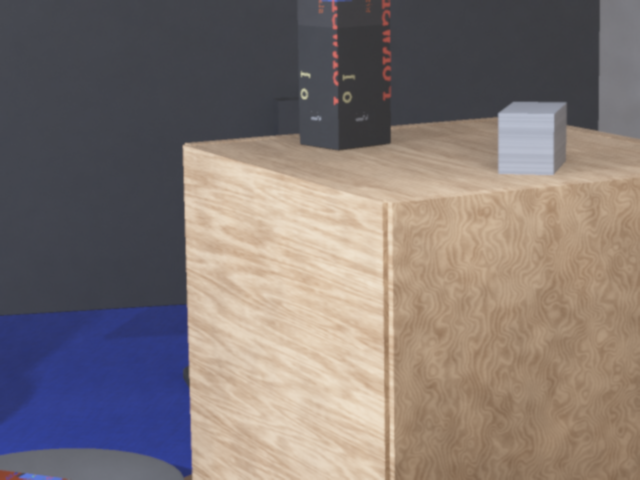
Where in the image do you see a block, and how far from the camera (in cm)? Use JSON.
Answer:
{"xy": [532, 138], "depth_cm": 120.7}

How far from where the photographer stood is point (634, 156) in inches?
50.40

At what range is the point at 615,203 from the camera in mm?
1186

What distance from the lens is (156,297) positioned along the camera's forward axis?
6.019 ft

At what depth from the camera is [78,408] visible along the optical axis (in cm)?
182.3

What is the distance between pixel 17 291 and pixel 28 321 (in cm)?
37.9

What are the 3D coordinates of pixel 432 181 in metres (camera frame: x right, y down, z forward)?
(0.068, -0.035, 1.191)

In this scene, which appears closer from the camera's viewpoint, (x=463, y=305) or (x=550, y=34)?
(x=463, y=305)

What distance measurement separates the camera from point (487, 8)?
1852mm

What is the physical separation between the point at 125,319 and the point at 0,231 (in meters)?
0.409

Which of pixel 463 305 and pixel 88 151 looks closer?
pixel 463 305

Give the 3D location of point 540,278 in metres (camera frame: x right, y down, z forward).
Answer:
(0.131, 0.023, 1.169)

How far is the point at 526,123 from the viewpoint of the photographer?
1206 millimetres

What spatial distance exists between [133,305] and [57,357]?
0.216 m

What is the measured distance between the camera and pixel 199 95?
5.936ft

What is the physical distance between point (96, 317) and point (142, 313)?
5.3cm

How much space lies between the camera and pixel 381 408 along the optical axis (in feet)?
3.748

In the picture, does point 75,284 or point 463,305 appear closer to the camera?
point 463,305
